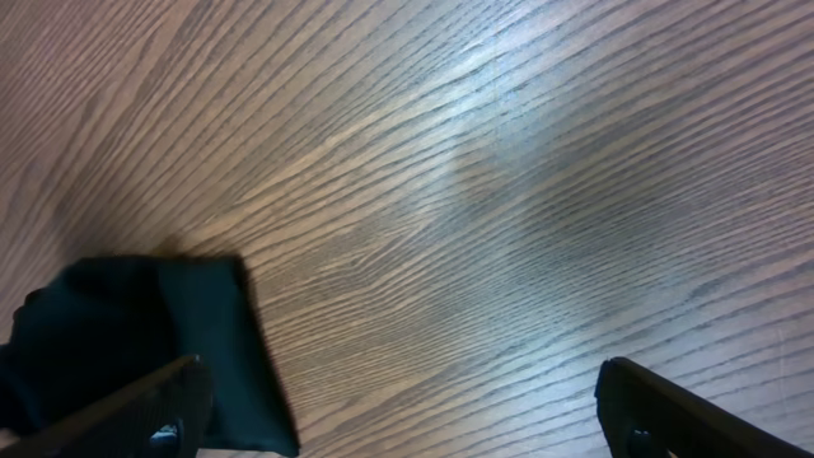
Input: So is the black cloth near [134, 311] left of the fingers, or right of them?
Output: My answer: left.
Input: Along the gripper's forward direction, how far do the fingertips have left to the black cloth? I need it in millimetres.
Output: Approximately 178 mm.
